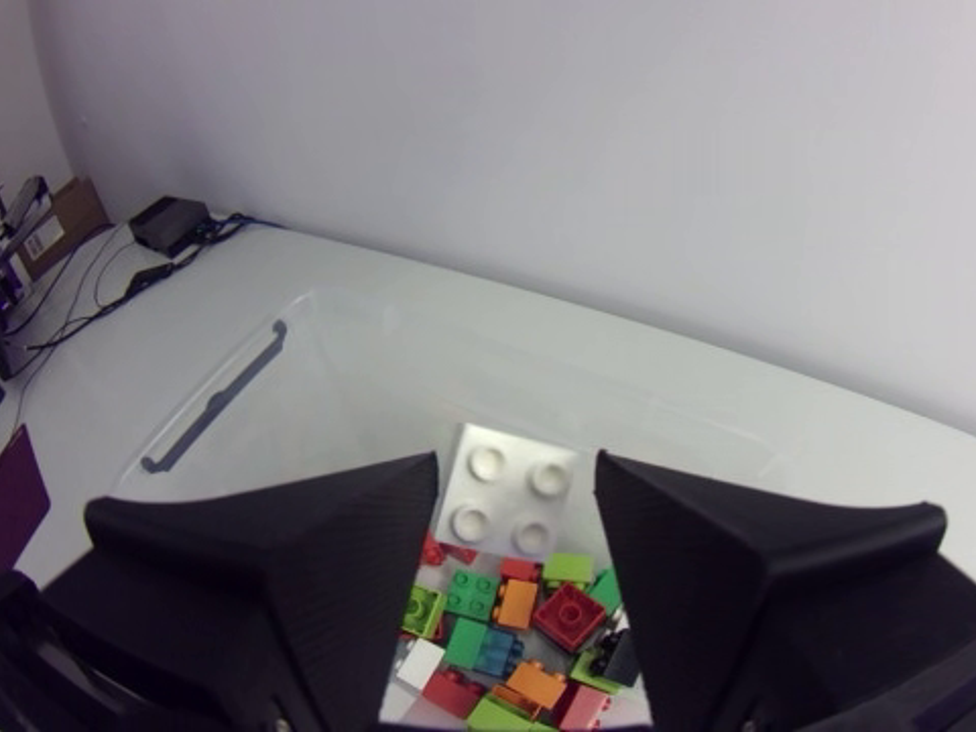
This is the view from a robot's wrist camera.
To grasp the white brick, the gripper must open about 3.3 centimetres.
